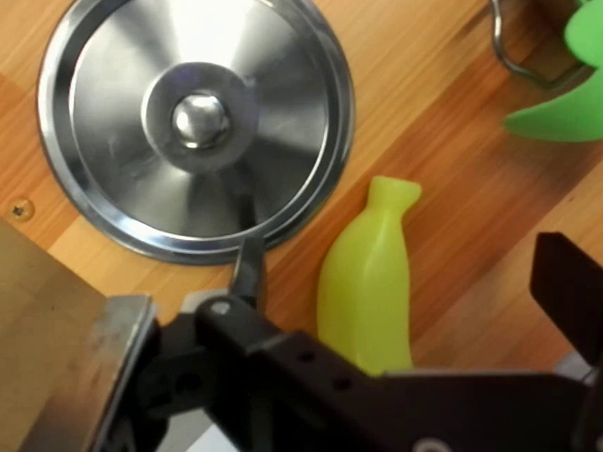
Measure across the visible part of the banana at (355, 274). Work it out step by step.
Actual size ≈ 3.0 cm
Opposite edges: (320, 272), (409, 277)
Size in the image = √((409 − 320)² + (277 − 272)²) = 89 px
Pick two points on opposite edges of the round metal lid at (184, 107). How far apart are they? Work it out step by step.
Actual size ≈ 9.8 cm
Opposite edges: (37, 107), (353, 107)
Size in the image = 353 − 37 = 316 px
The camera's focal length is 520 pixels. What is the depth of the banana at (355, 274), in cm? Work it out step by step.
Distance = focal length × actual size / size in the image = 520 × 3.0 / 89 = 17.5 cm
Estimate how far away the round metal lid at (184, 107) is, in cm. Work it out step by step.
Distance = focal length × actual size / size in the image = 520 × 9.8 / 316 = 16.1 cm
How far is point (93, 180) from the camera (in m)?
0.166
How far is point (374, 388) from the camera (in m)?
0.082
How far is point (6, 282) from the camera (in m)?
0.261
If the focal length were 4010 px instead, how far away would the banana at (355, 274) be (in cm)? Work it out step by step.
Distance = focal length × actual size / size in the image = 4010 × 3.0 / 89 = 135.2 cm
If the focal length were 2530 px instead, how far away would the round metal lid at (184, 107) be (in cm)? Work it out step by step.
Distance = focal length × actual size / size in the image = 2530 × 9.8 / 316 = 78.5 cm
